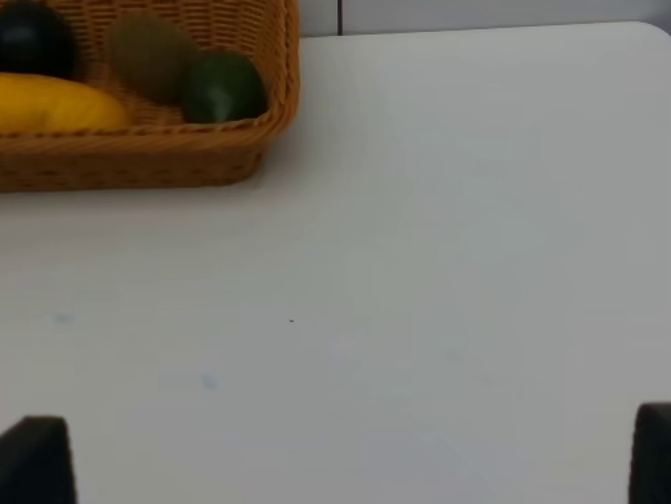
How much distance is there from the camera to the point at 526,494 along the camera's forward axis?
365mm

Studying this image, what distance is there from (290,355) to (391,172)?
0.158 m

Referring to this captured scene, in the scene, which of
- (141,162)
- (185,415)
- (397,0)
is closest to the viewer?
(185,415)

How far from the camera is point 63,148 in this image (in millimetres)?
453

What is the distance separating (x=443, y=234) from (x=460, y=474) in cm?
15.7

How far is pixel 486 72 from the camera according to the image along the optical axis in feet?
1.954

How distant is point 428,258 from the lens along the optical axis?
468 mm

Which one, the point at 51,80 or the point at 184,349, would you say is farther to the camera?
the point at 51,80

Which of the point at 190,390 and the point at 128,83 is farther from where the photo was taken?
the point at 128,83

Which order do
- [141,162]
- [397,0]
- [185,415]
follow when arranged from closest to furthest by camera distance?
[185,415] → [141,162] → [397,0]

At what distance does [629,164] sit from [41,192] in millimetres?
377

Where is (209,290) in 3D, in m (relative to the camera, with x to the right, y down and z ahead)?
(-0.072, 0.022, 0.455)

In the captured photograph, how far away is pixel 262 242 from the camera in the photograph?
18.90 inches

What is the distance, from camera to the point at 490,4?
0.625 meters

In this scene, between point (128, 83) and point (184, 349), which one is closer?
point (184, 349)

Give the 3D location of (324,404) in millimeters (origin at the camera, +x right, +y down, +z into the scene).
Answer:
(-5, 76, 400)

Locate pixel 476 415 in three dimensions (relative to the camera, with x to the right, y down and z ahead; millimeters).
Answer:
(69, 80, 394)

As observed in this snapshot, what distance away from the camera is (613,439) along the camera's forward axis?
0.383 m

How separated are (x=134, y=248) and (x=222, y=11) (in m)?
0.220

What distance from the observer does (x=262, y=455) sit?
382 millimetres

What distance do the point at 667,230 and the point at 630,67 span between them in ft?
0.560

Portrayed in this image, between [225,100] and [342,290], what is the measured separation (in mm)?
142

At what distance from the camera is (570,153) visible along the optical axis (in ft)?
1.735
